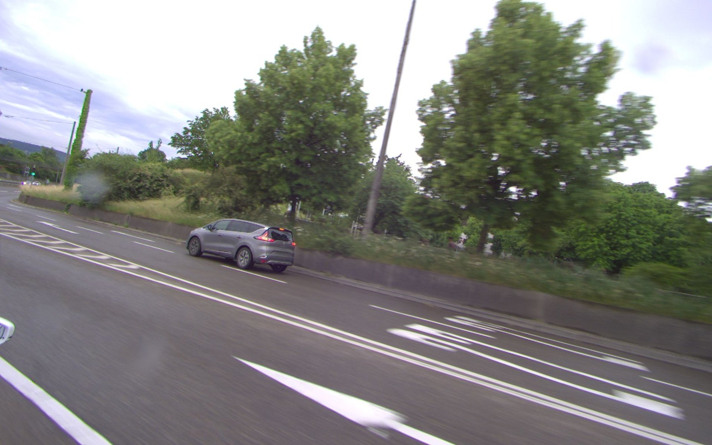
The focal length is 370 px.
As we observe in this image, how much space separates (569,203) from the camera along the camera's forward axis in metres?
11.2

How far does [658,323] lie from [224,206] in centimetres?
1909

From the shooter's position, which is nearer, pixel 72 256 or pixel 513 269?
pixel 72 256

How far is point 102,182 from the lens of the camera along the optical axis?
26.4 metres

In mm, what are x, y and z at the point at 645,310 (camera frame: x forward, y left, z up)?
(9653, -7592, -1972)

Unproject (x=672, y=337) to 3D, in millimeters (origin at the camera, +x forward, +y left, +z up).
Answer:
(9032, -7780, -2493)

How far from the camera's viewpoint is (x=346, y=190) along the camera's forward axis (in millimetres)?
17534

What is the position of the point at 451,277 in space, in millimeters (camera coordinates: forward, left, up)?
(12213, -3116, -1439)

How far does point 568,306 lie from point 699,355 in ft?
9.31

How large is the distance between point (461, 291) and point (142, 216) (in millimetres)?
21451

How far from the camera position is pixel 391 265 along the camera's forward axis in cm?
1346

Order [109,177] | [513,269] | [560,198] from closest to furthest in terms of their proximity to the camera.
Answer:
[560,198], [513,269], [109,177]

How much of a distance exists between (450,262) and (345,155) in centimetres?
948

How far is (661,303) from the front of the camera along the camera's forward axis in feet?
32.0

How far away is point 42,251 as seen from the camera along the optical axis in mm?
9020

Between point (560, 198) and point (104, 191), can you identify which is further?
point (104, 191)

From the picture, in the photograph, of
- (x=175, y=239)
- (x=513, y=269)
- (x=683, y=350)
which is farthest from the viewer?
(x=175, y=239)

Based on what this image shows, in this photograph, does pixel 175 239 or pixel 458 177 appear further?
pixel 175 239

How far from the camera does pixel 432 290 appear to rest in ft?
40.8

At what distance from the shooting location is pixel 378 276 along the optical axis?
44.7ft

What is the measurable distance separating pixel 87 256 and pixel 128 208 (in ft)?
59.0

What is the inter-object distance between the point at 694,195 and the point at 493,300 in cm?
596

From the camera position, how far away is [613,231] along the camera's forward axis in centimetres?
5830
